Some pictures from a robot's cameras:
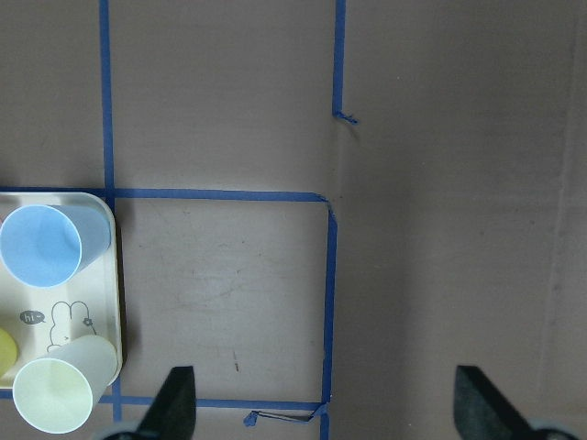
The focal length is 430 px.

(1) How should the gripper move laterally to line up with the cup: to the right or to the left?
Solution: Left.
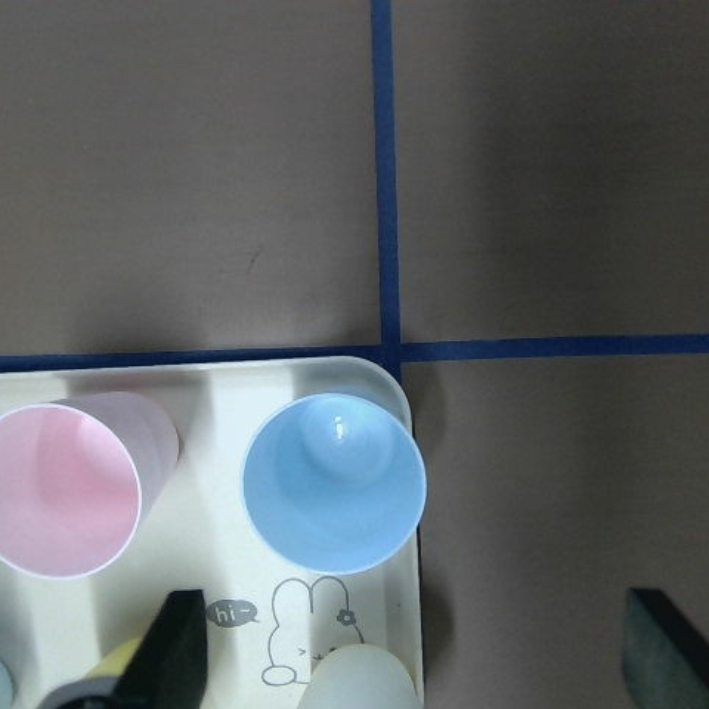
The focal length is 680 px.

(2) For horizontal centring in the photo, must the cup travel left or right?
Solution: Right.
